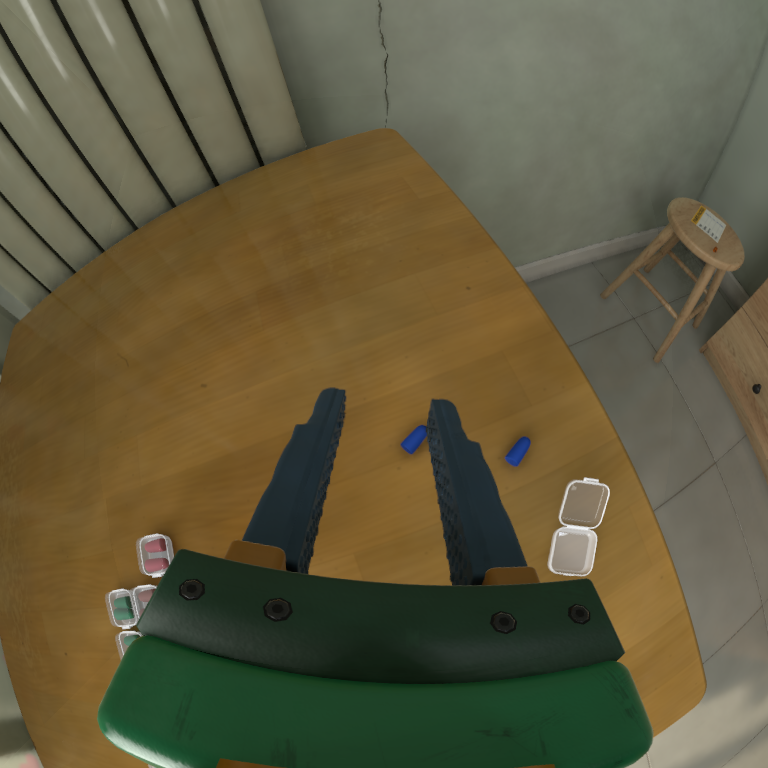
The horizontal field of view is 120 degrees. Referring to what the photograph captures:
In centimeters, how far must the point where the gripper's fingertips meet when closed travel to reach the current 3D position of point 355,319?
18.9

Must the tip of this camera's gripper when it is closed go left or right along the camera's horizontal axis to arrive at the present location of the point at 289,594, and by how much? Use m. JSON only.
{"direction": "left", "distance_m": 0.017}

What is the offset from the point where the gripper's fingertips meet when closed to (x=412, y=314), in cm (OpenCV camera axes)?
(2.5, -7.6, 16.6)

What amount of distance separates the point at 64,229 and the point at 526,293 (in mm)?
705

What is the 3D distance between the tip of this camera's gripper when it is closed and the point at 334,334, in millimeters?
184

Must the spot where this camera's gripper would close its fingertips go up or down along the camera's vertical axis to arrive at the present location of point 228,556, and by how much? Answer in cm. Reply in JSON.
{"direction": "down", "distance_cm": 2.4}

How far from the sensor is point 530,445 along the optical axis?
27.1 centimetres

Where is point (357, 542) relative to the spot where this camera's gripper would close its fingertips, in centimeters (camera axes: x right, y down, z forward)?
(-2.1, 10.7, 9.0)

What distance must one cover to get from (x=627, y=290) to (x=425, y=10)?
120.1 cm

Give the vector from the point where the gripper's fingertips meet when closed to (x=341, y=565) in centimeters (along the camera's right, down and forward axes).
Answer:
(-3.3, 12.4, 8.4)

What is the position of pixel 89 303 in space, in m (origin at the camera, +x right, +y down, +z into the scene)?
(-0.450, -0.123, 0.426)

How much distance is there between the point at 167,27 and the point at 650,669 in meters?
0.84

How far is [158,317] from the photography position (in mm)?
383

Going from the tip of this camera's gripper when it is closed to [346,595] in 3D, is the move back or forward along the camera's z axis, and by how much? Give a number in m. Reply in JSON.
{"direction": "back", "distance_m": 0.114}

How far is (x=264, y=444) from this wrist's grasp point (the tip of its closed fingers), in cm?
17.2

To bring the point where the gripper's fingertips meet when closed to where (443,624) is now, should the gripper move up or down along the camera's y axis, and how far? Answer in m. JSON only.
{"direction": "down", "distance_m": 0.026}

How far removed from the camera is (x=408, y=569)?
24.5cm

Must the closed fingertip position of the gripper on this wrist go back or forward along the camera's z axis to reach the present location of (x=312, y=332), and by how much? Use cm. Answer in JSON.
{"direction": "forward", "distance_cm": 17.2}

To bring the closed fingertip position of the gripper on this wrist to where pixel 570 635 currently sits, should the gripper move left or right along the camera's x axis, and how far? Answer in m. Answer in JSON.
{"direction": "right", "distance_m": 0.030}

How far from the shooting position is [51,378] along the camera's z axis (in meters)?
0.38
